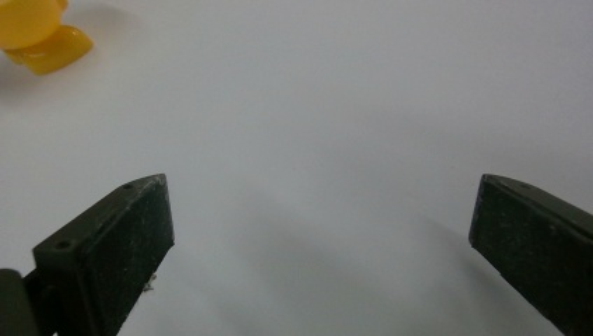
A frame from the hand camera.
depth of pixel column 161, row 51
Round it.
Answer:
22 centimetres
If I'm looking through this camera, how far away is pixel column 298, row 59? Round it.
Answer:
18 centimetres
Ranking pixel column 355, row 296 and pixel column 564, row 60 by distance from the camera, which comes out farther?
Answer:
pixel column 564, row 60
Which sits in front relative to the camera, pixel column 304, row 73 or pixel column 277, row 30?
Answer:
pixel column 304, row 73
